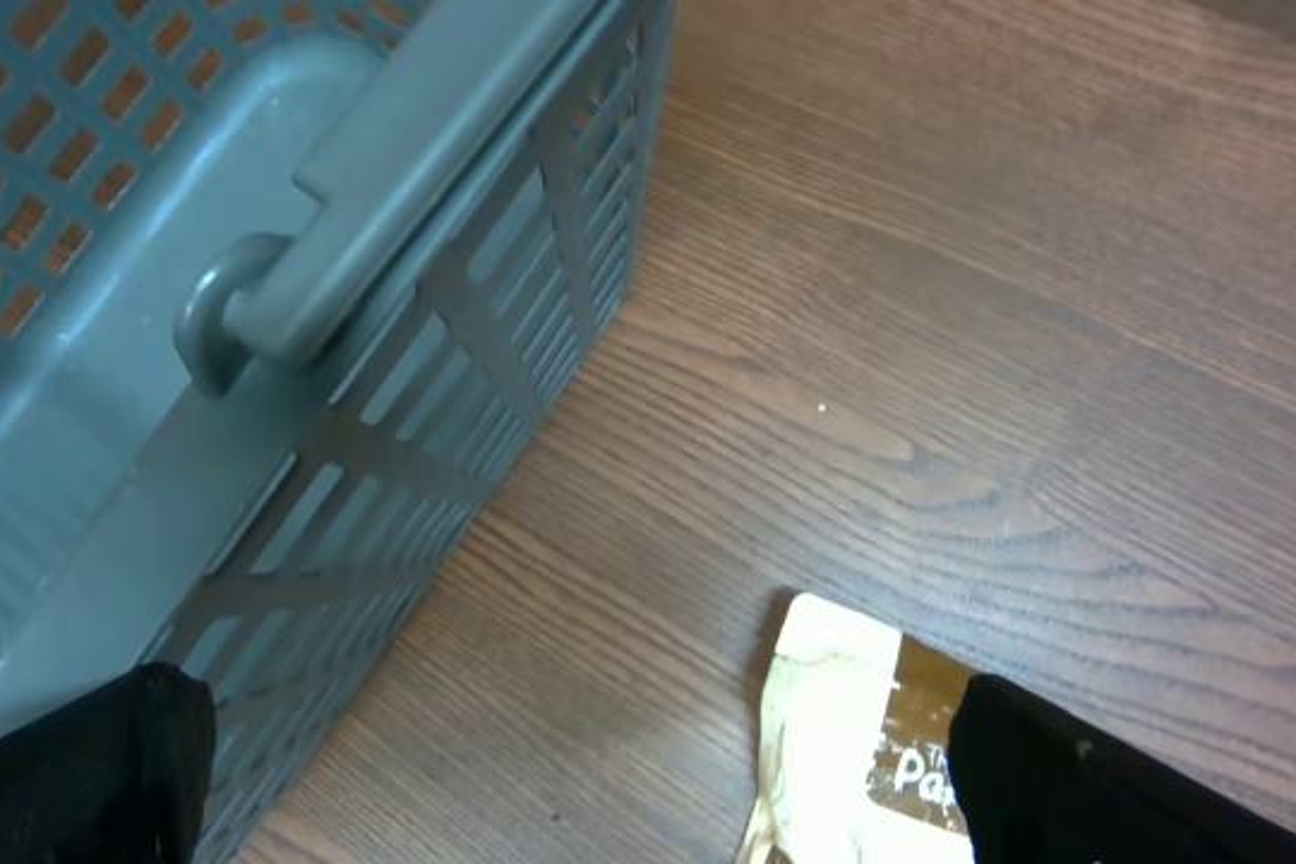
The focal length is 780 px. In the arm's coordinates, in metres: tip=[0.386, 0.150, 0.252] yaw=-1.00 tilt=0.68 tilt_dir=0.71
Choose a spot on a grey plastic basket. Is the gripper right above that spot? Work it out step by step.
Grey plastic basket: at (224, 517)
Where the gripper would land: (632, 635)
Error right in the picture ≈ -0.040 m
Error up in the picture ≈ 0.022 m
Picture right, in the arm's axes = (cos(yaw), sin(yaw)) = (cos(-1.00), sin(-1.00)) = (0.540, -0.841)
Picture up, in the arm's axes = (-sin(yaw), cos(yaw)) = (0.841, 0.540)
Move = error right × picture right + error up × picture up = -0.040 × (0.540, -0.841) + 0.022 × (0.841, 0.540) = (-0.003, 0.046) m
Target = tip + move = (0.386, 0.150) + (-0.003, 0.046) = (0.383, 0.196) m
Length of the move = √((-0.003)² + 0.046²) = 0.046 m
Lined up (within 0.02 m)? 0.046 ≥ 0.02, so no
